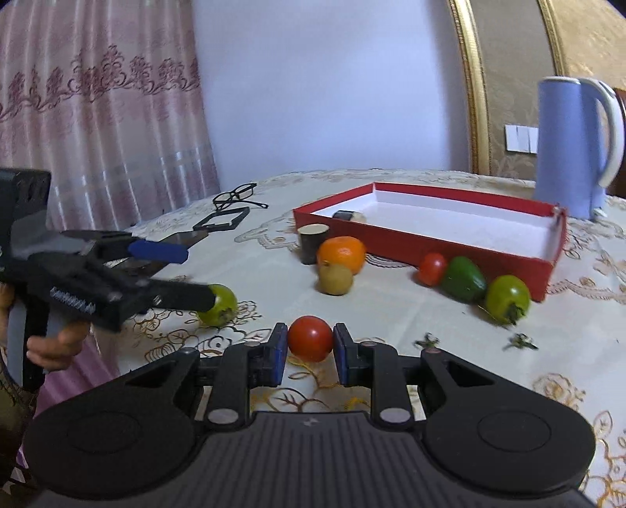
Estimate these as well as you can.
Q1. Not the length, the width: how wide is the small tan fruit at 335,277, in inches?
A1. 1.1 in.

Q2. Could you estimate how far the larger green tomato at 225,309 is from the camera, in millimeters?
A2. 212 mm.

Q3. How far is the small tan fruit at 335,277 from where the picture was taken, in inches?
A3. 9.2 in.

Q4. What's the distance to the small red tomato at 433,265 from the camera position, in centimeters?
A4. 22.6 cm.

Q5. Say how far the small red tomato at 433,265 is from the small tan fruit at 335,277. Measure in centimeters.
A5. 8.2 cm.

